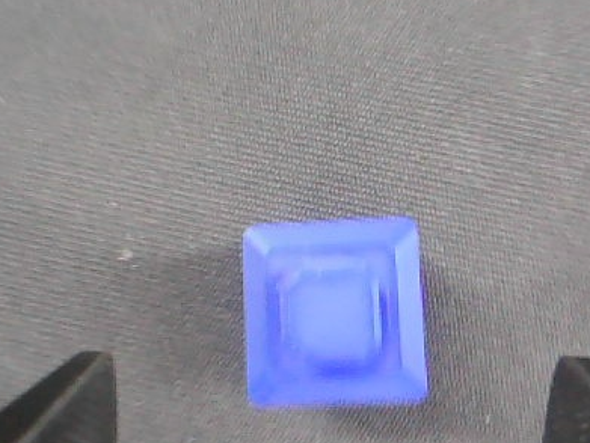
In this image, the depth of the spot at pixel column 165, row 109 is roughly 10.7 inches.
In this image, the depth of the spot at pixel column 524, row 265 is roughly 10.0 inches.
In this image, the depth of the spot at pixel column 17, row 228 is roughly 10.6 inches.
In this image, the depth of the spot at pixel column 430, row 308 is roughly 10.1 inches.
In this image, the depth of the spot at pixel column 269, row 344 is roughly 7.5 inches.
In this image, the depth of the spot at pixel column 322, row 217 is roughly 10.3 inches.
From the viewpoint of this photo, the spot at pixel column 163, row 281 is 10.4 inches away.
